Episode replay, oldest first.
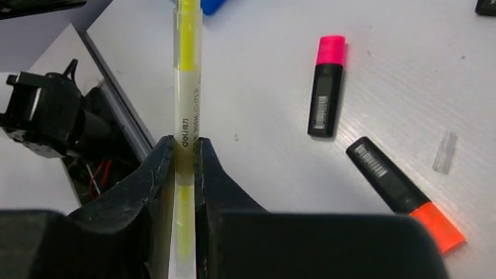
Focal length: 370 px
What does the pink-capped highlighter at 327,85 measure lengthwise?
~10.6 centimeters.

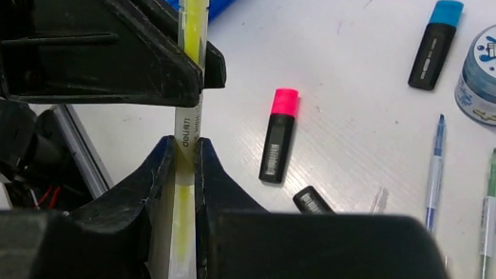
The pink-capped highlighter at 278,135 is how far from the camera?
~39.1 centimeters.

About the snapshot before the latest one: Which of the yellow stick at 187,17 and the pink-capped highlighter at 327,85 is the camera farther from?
The pink-capped highlighter.

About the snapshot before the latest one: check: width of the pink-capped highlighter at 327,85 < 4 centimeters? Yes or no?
Yes.

